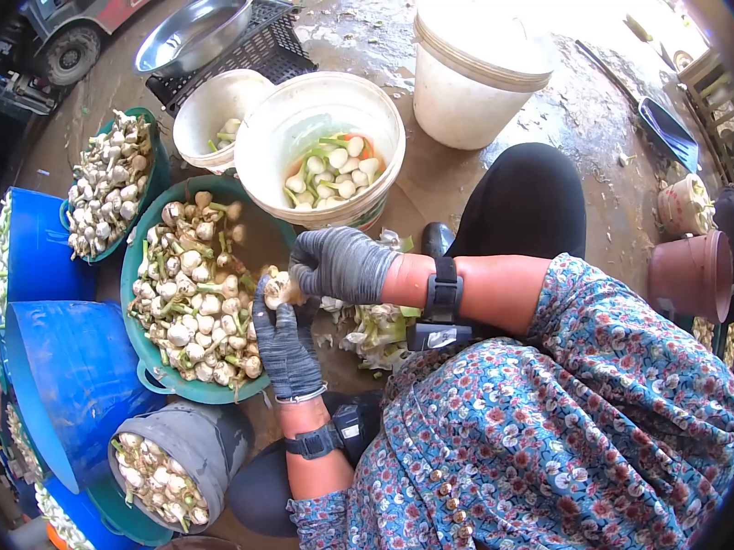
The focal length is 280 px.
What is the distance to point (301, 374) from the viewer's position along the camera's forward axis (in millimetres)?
305

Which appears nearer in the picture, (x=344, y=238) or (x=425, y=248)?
(x=344, y=238)

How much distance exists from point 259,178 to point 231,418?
0.61 metres

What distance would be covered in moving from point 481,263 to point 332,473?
0.31m

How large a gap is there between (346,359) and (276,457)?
36.3cm

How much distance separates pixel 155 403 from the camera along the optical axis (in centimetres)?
63.5

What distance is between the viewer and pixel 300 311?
1.234ft

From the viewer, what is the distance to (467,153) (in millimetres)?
676

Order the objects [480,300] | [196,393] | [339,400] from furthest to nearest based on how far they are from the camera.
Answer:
[339,400], [196,393], [480,300]

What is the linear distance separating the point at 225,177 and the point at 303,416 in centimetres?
53.6

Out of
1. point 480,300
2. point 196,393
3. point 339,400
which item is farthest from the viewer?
point 339,400

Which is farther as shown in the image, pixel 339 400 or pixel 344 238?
pixel 339 400

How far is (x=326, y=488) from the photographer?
0.901 feet

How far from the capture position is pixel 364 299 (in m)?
0.29

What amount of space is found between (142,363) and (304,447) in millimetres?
557

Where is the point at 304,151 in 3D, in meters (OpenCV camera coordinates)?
(-0.153, -0.310, 0.644)

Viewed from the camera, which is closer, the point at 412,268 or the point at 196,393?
the point at 412,268

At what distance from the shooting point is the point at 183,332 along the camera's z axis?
530 millimetres

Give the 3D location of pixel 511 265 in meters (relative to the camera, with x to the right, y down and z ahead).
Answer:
(0.151, -0.011, 0.268)

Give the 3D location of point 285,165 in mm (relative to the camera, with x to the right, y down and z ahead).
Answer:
(-192, -262, 619)

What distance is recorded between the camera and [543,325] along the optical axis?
24.9 cm

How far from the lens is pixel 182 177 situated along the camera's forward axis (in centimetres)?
74.6

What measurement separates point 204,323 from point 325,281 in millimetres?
435
